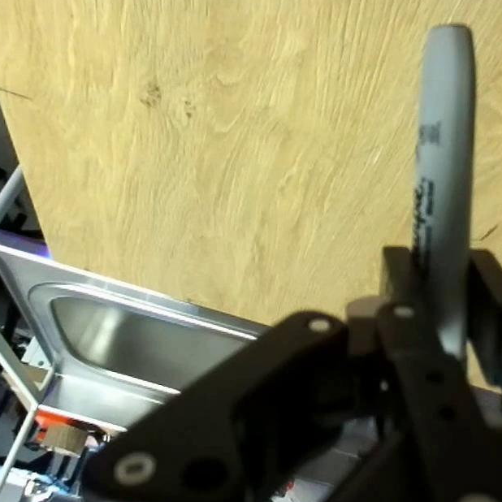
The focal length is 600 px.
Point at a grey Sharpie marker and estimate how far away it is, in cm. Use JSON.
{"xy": [449, 71], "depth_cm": 14.9}
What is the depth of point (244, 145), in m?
0.437
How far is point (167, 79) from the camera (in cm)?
39.6
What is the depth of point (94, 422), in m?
1.166
